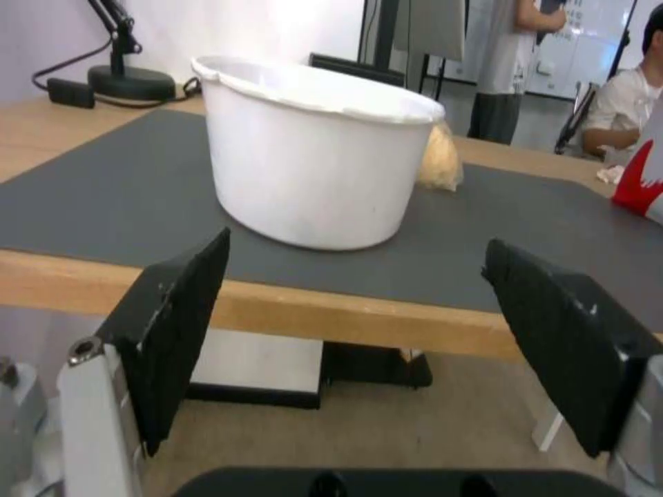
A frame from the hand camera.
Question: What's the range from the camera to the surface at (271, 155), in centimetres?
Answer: Approx. 23.9 cm

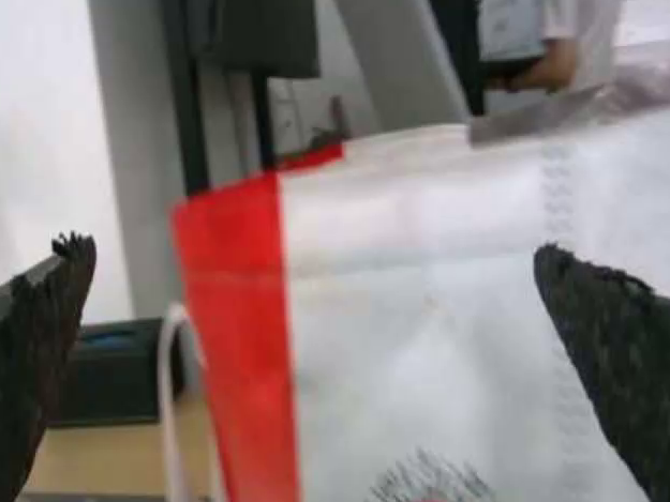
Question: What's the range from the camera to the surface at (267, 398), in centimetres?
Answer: Approx. 18.5 cm

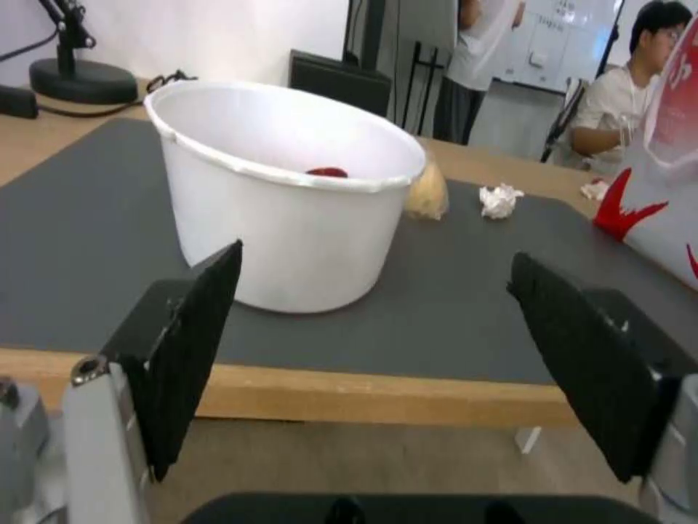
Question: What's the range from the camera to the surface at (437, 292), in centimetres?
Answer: Approx. 33.8 cm

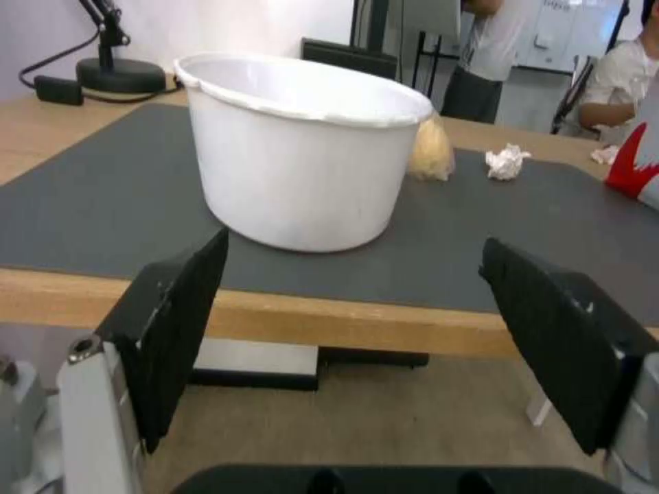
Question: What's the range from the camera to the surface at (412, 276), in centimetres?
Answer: Approx. 27.5 cm

